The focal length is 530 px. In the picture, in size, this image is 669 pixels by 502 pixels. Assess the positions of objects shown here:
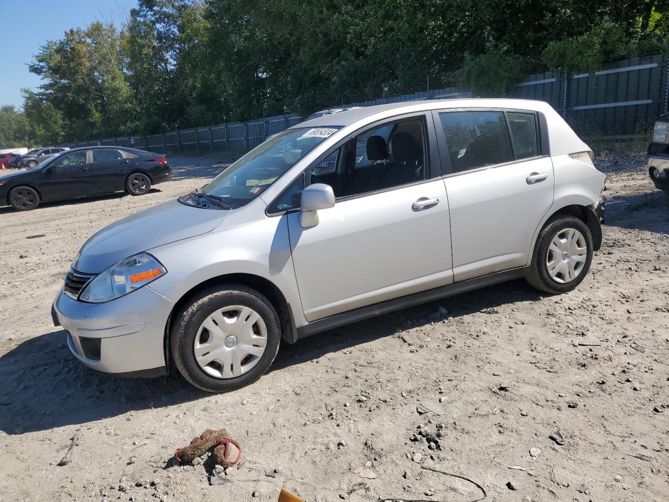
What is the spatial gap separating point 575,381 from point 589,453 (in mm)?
794

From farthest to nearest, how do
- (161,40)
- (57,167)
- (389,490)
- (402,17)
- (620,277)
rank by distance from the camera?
(161,40) → (402,17) → (57,167) → (620,277) → (389,490)

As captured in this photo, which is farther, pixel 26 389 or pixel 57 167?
pixel 57 167

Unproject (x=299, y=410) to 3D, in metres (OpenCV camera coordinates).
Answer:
(-0.23, 1.04, 3.47)

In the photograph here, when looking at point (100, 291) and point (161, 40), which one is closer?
point (100, 291)

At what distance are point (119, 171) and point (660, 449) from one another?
49.4ft

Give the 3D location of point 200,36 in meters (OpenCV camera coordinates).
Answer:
(-10.85, -17.38, 43.34)

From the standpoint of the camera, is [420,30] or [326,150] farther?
[420,30]

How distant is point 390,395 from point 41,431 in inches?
91.0

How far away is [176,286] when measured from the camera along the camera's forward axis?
136 inches

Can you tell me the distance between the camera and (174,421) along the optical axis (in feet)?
11.4

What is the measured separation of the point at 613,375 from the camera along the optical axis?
359cm

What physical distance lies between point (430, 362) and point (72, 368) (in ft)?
9.51

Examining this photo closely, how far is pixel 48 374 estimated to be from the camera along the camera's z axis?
4.29 m

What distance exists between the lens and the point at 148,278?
346 cm

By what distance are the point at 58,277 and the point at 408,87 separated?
57.1 feet

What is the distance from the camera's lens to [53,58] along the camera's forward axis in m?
61.0

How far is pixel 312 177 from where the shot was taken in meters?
4.01

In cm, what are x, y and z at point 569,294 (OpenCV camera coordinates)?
(220, 40, 499)

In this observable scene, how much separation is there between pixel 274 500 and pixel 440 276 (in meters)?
2.28

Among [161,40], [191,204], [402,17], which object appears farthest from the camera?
[161,40]

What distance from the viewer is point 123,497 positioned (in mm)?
2809

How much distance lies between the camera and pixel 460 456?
2.88 metres
